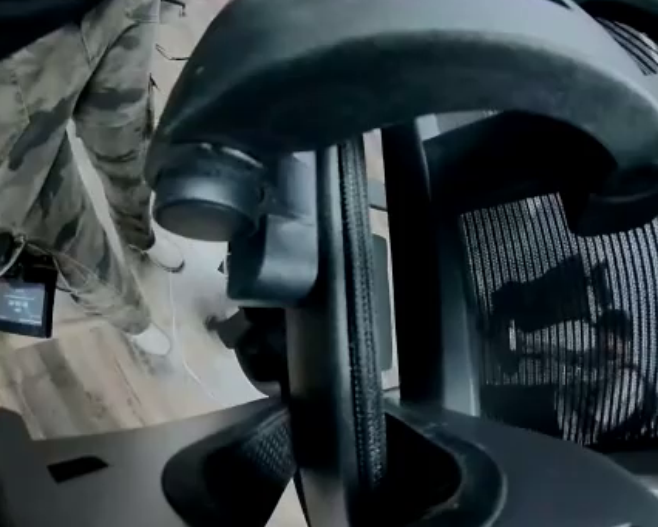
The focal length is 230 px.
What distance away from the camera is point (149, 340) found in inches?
32.58

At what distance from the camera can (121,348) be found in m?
0.760

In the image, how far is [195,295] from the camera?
965 millimetres

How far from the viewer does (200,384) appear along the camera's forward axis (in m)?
0.885

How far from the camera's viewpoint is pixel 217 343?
965 millimetres

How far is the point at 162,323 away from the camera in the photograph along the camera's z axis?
0.871 meters

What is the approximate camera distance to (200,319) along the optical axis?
95.3cm
